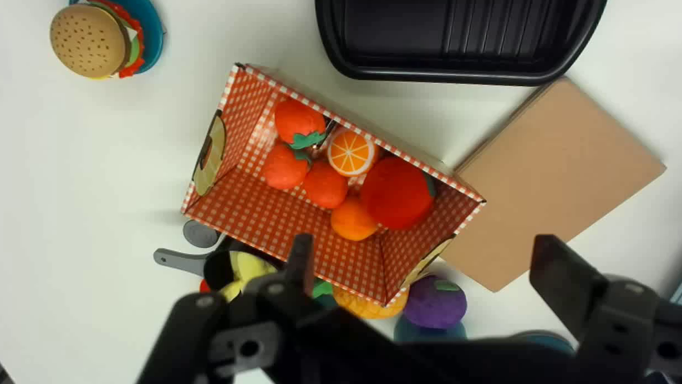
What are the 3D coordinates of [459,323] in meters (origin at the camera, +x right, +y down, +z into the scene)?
(0.170, 0.188, 0.579)

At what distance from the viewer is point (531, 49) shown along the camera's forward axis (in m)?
0.411

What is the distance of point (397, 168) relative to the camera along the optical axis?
42.8 centimetres

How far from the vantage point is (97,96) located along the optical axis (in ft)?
1.573

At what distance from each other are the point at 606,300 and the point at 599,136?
40.3 centimetres

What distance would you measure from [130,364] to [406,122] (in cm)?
68.1

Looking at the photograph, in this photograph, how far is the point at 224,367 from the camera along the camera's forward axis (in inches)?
4.42

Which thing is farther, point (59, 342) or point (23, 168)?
point (59, 342)

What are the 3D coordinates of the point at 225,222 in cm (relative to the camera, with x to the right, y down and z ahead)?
(-12.6, 3.3, 44.6)

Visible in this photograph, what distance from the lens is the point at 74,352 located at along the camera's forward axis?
753 mm

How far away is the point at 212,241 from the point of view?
50.0 centimetres

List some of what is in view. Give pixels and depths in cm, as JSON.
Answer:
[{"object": "purple toy", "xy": [434, 302], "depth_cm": 53.1}, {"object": "tan board", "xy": [551, 184], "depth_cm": 47.3}, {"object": "red plushy", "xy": [397, 193], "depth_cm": 42.3}, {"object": "toy burger", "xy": [91, 41], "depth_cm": 38.2}, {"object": "black tray", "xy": [396, 28], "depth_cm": 41.2}]

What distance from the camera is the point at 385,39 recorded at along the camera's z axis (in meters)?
0.418

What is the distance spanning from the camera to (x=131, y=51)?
16.45 inches

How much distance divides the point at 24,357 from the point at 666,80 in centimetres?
109.0

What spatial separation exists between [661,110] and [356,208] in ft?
1.126

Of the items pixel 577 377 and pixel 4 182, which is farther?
pixel 4 182

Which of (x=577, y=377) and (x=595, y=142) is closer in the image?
(x=577, y=377)
